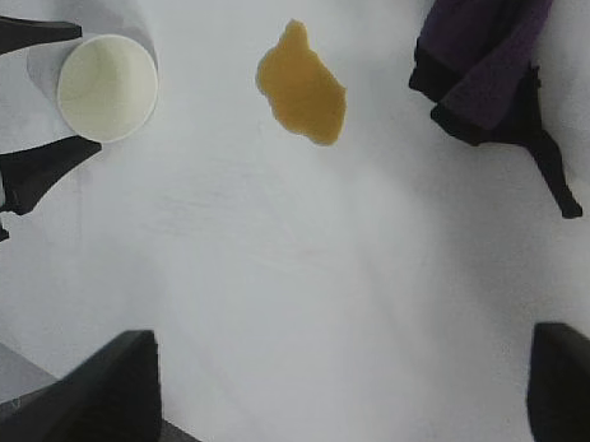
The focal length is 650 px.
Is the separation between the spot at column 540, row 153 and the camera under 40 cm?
yep

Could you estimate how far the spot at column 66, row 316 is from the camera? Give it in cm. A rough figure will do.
59

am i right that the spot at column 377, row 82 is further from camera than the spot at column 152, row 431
yep

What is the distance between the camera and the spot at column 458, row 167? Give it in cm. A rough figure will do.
31

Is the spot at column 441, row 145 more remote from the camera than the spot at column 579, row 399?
yep

